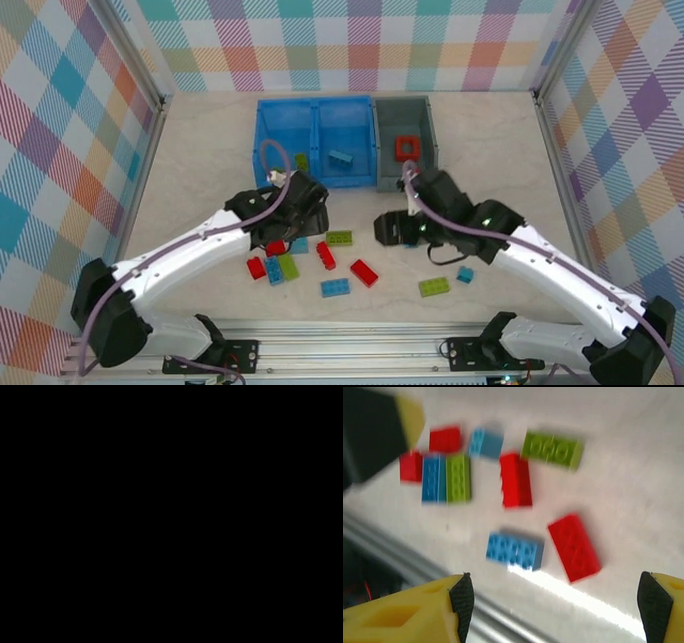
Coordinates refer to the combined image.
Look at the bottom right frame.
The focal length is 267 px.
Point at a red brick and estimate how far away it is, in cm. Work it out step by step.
Position in the image: (573, 546)
Opposite edges: (562, 517), (587, 576)
Size in the image = √((587 - 562)² + (576 - 517)²) = 64 px
Real size ≈ 6.3 cm
Depth = focal length × real size / size in the image = 267 × 6.3 / 64 = 26.3 cm
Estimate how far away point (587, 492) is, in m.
0.288
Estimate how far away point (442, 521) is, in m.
0.369
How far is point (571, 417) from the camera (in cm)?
30.4
